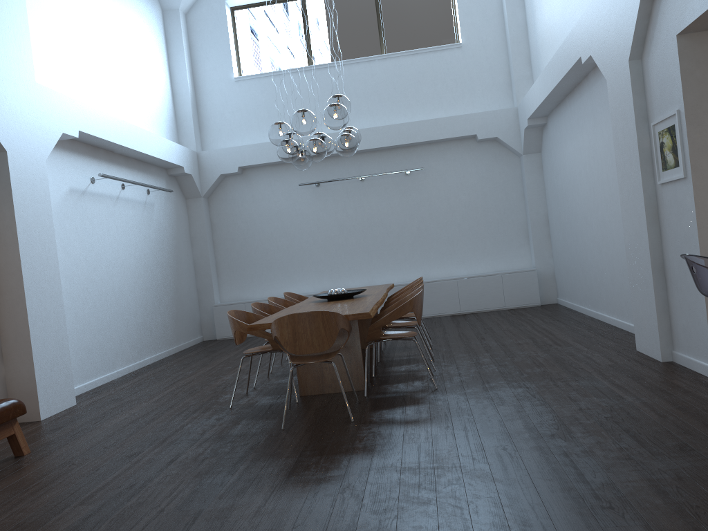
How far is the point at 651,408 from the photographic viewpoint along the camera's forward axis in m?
3.91

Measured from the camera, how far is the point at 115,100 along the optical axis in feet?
28.4

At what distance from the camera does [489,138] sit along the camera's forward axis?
10423 millimetres

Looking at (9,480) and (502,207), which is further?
(502,207)

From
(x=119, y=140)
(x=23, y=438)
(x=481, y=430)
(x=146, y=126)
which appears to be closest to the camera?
(x=481, y=430)

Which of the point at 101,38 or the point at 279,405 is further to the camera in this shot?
the point at 101,38

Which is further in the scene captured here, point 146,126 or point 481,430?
point 146,126

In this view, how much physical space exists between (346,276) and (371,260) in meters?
0.55

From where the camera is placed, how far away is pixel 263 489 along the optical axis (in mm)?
3298

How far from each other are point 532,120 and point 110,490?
321 inches

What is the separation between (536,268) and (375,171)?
3216mm

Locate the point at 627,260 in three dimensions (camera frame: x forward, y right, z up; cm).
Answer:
(572, 255, 5)

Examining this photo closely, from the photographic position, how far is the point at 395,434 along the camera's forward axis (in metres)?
4.01

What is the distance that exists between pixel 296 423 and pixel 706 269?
2.94 m

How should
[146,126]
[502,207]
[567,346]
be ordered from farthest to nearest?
1. [502,207]
2. [146,126]
3. [567,346]

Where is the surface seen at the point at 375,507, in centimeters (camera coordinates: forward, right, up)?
(289, 10, -114)

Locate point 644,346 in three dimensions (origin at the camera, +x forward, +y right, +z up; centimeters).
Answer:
(553, 262, -73)

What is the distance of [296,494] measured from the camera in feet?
10.4

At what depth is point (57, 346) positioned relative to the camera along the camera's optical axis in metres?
6.14

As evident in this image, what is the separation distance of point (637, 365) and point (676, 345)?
1.13 ft

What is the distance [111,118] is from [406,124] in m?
4.82

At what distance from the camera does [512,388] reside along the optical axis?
487cm

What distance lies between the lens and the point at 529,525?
2535mm
